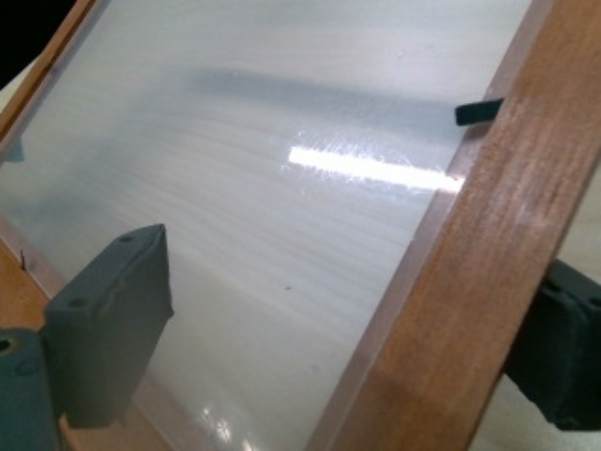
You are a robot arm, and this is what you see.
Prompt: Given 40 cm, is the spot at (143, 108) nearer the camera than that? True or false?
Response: true

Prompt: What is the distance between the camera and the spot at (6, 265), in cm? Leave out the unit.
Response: 15.1

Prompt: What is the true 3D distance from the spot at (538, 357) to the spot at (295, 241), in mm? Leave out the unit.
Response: 114

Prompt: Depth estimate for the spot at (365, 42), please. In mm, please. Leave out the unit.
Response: 237

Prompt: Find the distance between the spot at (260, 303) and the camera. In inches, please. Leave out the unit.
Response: 6.4

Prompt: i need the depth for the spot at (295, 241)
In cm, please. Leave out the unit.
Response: 17.3

